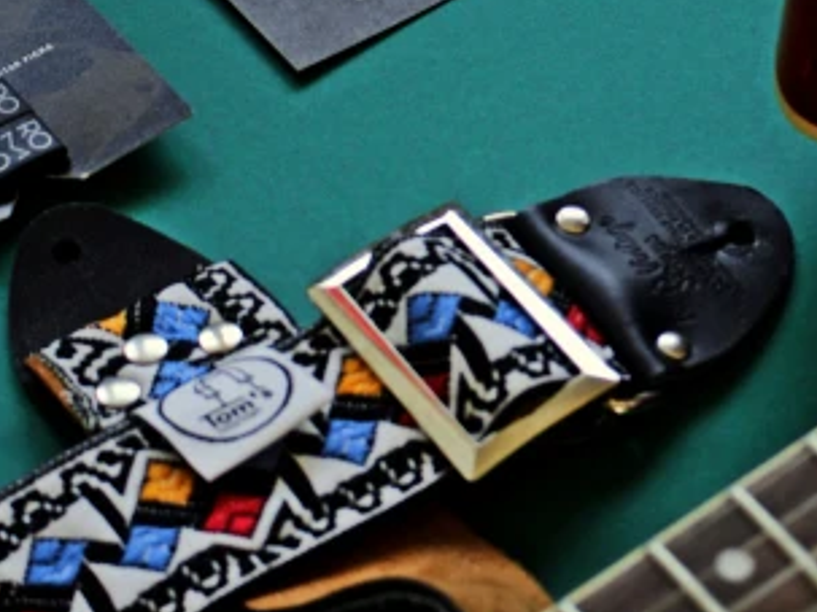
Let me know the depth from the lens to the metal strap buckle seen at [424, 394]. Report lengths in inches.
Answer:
26.6 in
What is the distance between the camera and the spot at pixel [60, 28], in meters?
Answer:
0.755 m
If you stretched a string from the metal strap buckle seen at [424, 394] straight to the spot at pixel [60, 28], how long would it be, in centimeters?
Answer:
13.3 cm
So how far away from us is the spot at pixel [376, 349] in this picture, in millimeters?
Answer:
678 mm
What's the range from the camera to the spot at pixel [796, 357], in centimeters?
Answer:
71.5 cm
